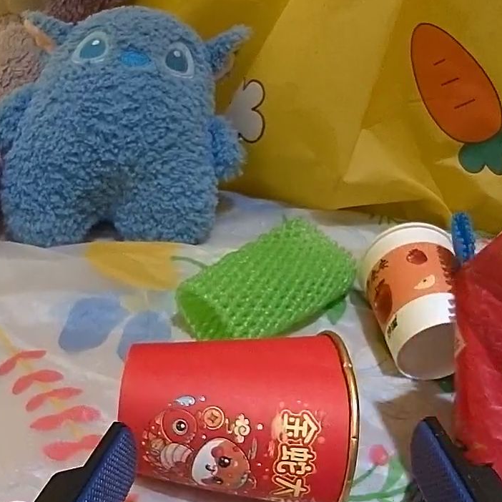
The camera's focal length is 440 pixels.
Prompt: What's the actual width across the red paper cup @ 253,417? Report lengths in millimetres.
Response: 58 millimetres

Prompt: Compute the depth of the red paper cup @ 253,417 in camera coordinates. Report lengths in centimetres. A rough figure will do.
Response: 15 centimetres

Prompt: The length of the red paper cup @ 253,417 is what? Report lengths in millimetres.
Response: 83 millimetres

